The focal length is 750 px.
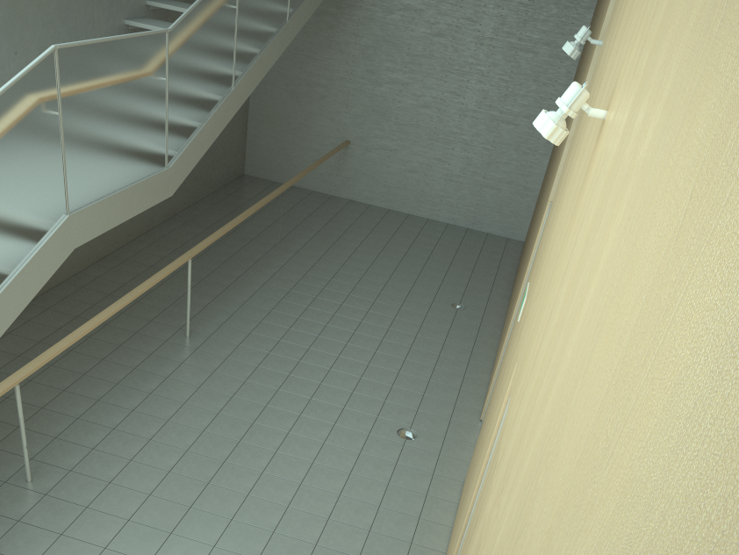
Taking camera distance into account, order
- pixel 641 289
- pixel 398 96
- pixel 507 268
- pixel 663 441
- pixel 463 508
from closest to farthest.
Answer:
pixel 663 441 → pixel 641 289 → pixel 463 508 → pixel 507 268 → pixel 398 96

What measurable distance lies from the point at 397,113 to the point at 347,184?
129 cm

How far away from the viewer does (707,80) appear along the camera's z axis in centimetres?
104

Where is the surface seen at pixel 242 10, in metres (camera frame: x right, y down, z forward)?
(-1.19, -2.36, 7.90)

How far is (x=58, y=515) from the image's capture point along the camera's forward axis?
15.9ft

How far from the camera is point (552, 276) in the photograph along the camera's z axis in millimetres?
2880

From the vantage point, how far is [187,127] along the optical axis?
280 inches

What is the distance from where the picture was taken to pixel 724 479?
47 centimetres

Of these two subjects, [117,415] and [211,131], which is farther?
[211,131]

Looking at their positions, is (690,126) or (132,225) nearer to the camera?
(690,126)

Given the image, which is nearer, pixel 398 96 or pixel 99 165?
pixel 99 165

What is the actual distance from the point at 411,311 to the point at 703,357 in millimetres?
8587

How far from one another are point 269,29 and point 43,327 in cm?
382

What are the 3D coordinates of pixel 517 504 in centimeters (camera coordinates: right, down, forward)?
(33, 49, 160)

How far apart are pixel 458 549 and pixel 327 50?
9663mm

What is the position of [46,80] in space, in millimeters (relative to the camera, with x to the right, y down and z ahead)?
(-1971, -1150, 5038)

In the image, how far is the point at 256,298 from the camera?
8794 mm

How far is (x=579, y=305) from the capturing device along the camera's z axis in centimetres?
166

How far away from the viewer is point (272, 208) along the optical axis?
1186cm

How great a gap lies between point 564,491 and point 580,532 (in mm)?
209

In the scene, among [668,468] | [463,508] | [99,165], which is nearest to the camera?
[668,468]

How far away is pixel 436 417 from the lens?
6981mm

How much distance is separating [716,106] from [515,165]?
11.5 metres
